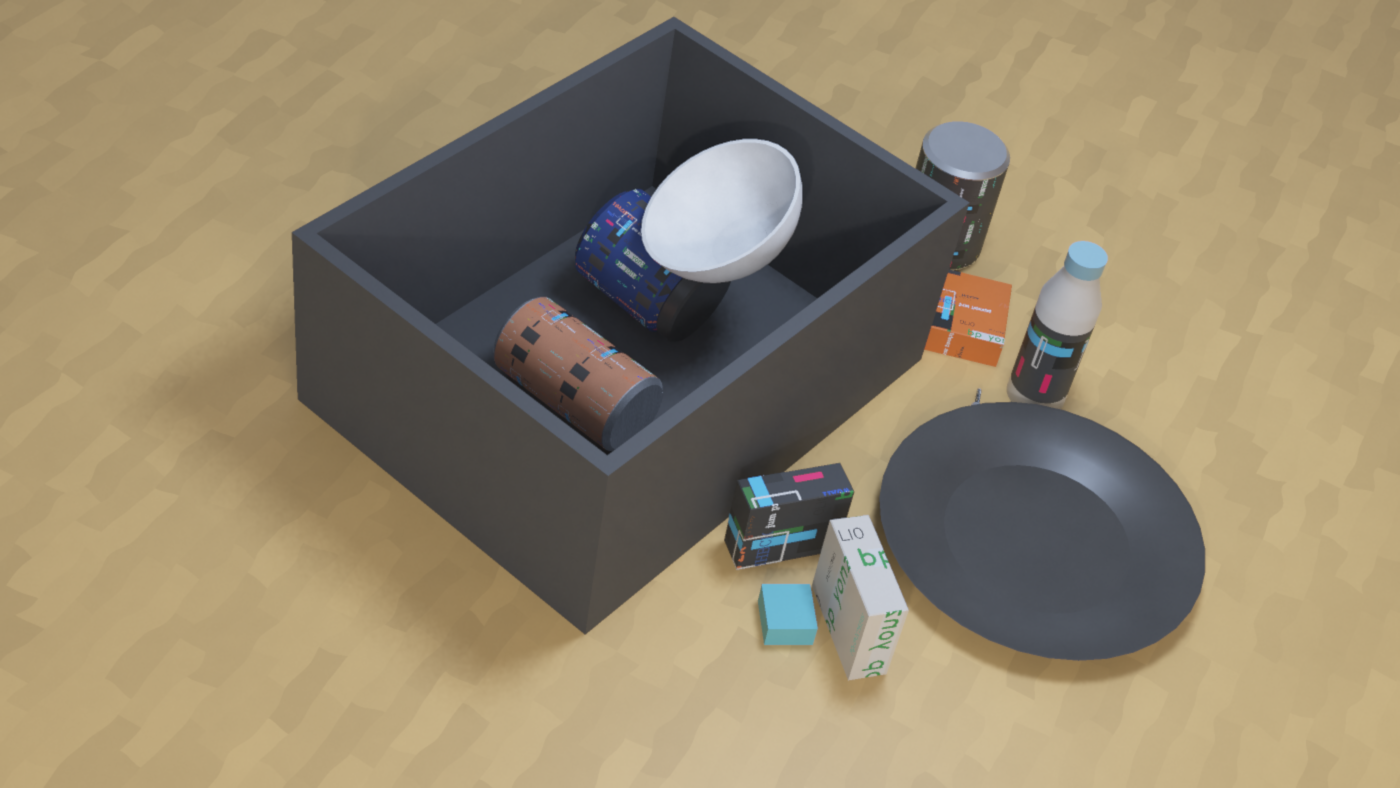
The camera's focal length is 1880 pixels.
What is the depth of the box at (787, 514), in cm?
133.9
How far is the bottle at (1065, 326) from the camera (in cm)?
145.5
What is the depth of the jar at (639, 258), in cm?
149.9
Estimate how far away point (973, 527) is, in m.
1.417
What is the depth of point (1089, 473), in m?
1.466
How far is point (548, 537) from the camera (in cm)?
127.4
